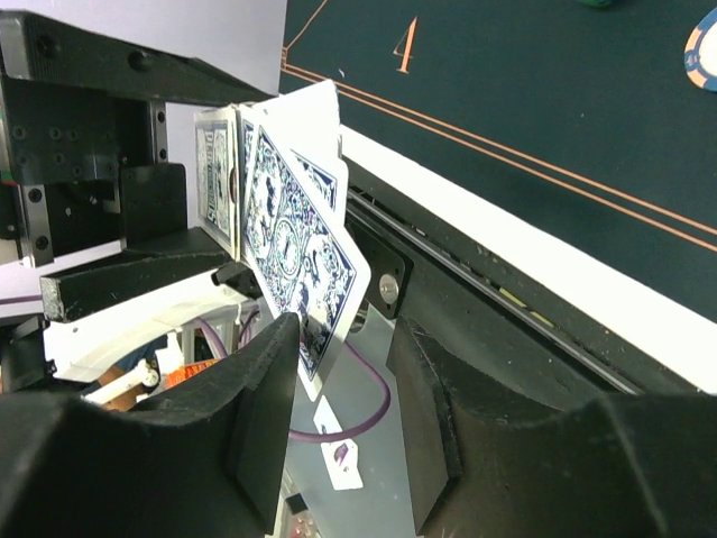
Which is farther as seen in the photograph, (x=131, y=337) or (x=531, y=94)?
(x=131, y=337)

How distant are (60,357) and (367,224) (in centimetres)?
32.7

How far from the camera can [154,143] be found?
22.3cm

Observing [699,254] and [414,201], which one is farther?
[414,201]

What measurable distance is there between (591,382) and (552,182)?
0.130 metres

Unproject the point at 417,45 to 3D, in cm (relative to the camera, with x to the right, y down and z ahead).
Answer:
(5.0, -18.9, 37.1)

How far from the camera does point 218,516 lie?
0.221 ft

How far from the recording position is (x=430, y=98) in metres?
0.367

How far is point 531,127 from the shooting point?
29.1 centimetres

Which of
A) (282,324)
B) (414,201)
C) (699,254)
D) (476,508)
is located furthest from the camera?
(414,201)

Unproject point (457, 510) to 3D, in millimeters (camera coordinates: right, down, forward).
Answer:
(15, 38, 69)

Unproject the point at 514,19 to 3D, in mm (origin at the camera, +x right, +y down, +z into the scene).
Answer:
(104, -166, 291)

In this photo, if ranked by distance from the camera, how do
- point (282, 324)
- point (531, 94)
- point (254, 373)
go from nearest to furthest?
point (254, 373), point (282, 324), point (531, 94)

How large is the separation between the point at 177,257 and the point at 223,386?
14.5 cm

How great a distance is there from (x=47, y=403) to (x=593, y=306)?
29.1 centimetres

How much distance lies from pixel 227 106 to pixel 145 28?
44.9 centimetres

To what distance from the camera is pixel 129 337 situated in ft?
1.372

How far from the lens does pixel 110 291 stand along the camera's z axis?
19.6 centimetres

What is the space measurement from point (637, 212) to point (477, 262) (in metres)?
0.127

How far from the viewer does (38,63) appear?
15.2 cm

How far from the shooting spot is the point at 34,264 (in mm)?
181

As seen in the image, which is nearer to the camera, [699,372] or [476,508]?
[476,508]

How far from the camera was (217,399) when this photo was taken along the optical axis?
76 mm
